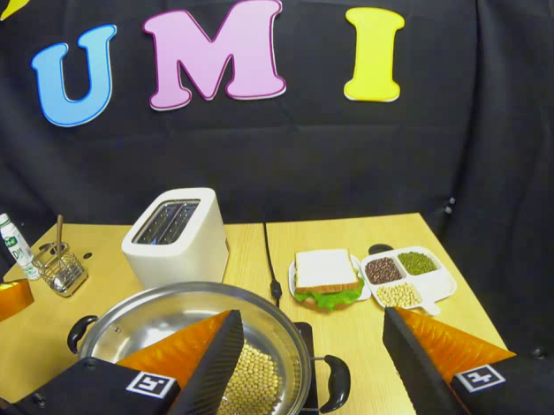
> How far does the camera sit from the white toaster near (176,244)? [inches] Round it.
The white toaster near (176,244) sits about 15 inches away.
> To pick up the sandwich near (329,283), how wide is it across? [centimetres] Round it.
About 11 centimetres.
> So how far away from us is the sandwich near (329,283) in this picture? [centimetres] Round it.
Roughly 44 centimetres.
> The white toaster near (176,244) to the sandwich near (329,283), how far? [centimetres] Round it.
I'd say 25 centimetres.
